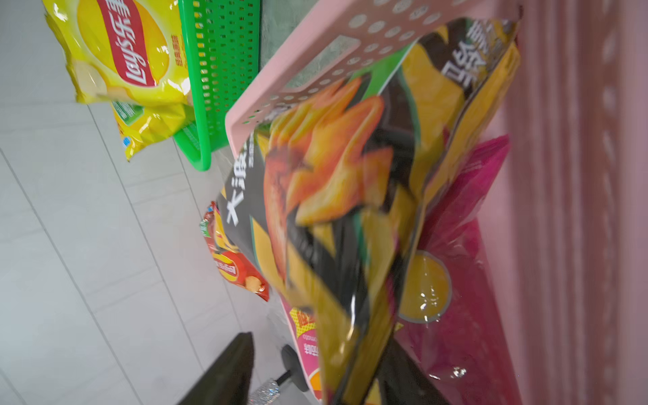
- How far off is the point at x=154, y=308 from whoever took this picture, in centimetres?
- About 52.9 centimetres.
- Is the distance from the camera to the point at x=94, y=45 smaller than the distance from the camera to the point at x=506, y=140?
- No.
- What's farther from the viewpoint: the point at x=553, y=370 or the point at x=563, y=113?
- The point at x=553, y=370.
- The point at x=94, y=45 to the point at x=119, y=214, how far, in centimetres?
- About 34.5 centimetres.
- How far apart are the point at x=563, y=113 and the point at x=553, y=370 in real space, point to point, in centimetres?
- About 15.1 centimetres.
